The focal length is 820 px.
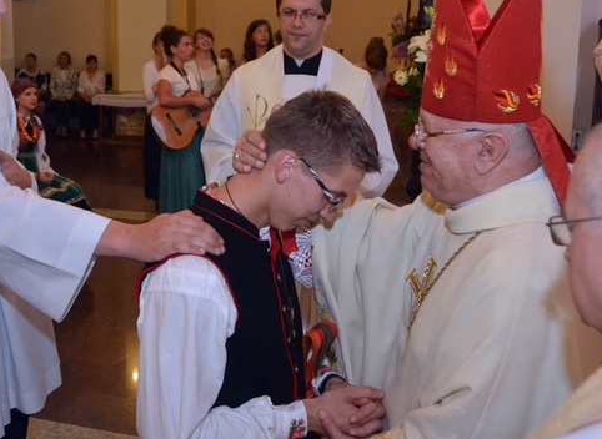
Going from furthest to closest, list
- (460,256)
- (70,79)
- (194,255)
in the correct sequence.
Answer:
1. (70,79)
2. (460,256)
3. (194,255)

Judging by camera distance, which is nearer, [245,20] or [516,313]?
[516,313]

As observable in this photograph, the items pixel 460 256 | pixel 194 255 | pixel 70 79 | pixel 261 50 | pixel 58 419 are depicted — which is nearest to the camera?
pixel 194 255

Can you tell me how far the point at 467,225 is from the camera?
1919 millimetres

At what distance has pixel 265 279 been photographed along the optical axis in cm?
179

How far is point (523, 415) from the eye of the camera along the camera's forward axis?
171 cm

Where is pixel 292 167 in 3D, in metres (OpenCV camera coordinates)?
(-0.02, -0.11, 1.76)

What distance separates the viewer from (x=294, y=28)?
152 inches

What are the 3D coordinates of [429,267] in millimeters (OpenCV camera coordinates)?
(322, 121, 2090)

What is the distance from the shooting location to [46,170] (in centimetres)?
580

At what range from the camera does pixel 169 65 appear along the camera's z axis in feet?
23.5

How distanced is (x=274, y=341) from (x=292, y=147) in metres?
0.42

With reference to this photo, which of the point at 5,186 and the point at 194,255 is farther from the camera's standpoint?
the point at 5,186

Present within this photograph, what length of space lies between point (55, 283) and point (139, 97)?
10.4 metres

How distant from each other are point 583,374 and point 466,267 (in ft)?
1.08

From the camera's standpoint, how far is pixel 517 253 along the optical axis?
178 centimetres

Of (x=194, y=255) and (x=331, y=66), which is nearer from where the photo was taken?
(x=194, y=255)

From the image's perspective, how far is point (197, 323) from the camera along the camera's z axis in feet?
5.14

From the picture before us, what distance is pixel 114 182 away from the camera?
9.05 metres

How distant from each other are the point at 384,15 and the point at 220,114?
30.6ft

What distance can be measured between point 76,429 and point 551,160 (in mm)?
2387

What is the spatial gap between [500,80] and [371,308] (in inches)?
27.1

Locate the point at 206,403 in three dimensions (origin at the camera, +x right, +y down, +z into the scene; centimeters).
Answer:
(-18, 35, 159)
